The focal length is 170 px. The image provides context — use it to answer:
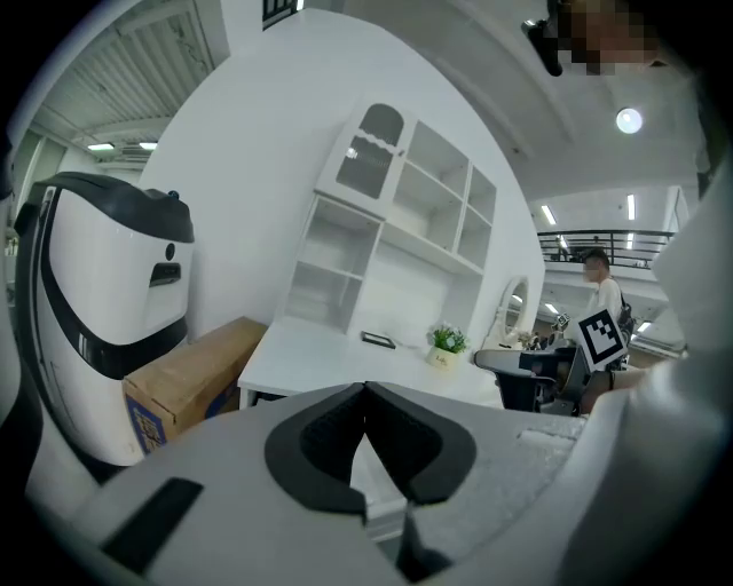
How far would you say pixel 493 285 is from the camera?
4.375ft

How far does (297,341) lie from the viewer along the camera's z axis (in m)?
0.509

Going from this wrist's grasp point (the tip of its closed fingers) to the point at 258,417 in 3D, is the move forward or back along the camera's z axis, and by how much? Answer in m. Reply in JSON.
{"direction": "back", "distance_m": 0.052}

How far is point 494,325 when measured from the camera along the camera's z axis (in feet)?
4.558

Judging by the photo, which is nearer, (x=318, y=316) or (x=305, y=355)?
(x=305, y=355)

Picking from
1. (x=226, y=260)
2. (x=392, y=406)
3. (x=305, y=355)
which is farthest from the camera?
(x=226, y=260)

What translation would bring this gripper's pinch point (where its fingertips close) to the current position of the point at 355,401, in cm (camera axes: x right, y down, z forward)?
(-1.4, 0.9, -1.9)

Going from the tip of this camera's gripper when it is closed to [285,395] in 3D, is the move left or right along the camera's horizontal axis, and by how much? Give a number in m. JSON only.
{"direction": "left", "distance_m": 0.156}

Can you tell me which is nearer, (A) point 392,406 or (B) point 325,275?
(A) point 392,406

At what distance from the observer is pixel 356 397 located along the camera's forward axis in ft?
0.305

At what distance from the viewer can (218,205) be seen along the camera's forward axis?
0.647 metres

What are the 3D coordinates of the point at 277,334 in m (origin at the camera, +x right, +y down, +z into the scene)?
(-0.275, 0.128, 0.503)

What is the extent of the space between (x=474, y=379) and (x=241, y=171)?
1471mm

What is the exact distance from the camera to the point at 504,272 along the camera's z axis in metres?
1.383

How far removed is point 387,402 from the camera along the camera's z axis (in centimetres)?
8.1

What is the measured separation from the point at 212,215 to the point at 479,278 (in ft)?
4.949

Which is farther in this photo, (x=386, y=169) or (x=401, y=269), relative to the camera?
(x=401, y=269)

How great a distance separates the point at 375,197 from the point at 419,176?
323 millimetres

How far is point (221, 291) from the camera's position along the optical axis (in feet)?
2.319

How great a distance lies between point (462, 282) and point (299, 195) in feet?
3.602

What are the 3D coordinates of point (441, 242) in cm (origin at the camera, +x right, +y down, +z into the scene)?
(42.8, -29.3, 90.1)

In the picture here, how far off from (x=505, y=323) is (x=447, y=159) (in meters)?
1.497

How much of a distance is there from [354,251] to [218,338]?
0.719m

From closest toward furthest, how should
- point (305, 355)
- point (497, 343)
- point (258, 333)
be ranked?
point (305, 355)
point (258, 333)
point (497, 343)

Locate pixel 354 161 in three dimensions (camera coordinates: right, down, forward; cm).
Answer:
(-4.3, -53.0, 59.1)

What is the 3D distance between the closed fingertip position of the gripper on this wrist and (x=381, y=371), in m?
0.423

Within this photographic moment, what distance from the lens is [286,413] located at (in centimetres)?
6.4
